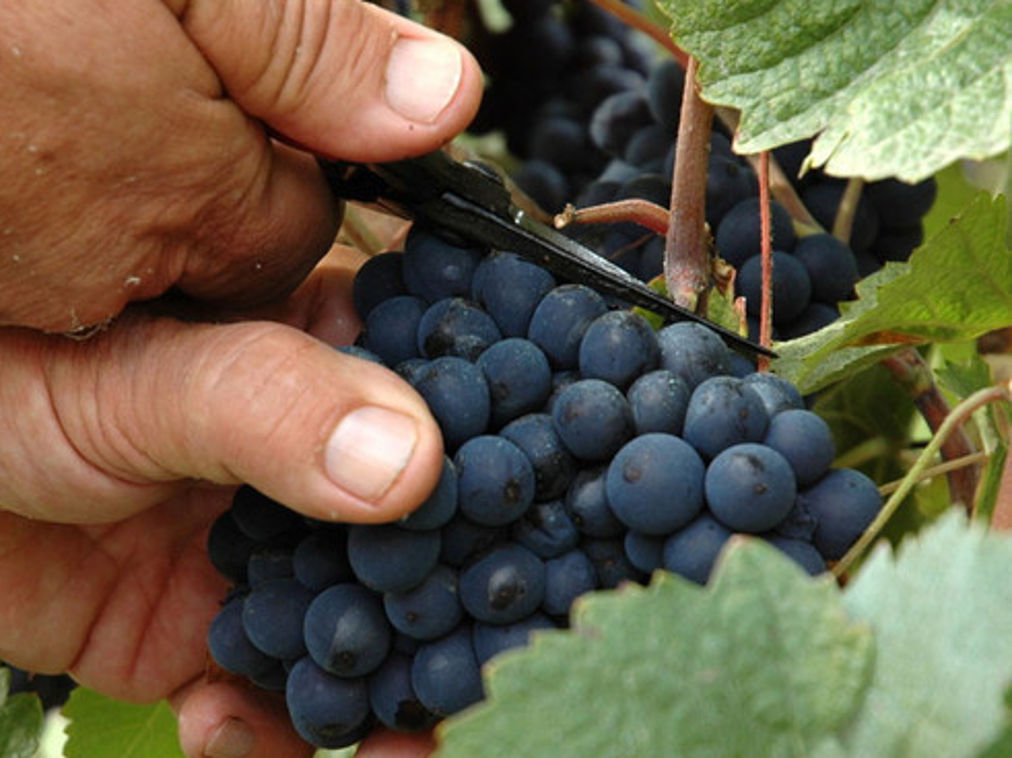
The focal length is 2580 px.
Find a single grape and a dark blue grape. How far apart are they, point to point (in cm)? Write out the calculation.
Single grape: at (347, 631), depth ≈ 37.5 cm
Dark blue grape: at (656, 485), depth ≈ 36.1 cm
Gap in the image plane ≈ 4.8 cm
Depth gap = 37.5 − 36.1 = 1.4 cm
Straight-line distance = √(gap in the image plane² + depth gap²) = √(4.8² + 1.4²) = 5.0 cm
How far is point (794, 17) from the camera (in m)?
0.391
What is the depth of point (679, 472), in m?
0.361
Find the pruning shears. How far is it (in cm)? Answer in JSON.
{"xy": [499, 225], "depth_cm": 39.5}
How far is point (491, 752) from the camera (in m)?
0.319
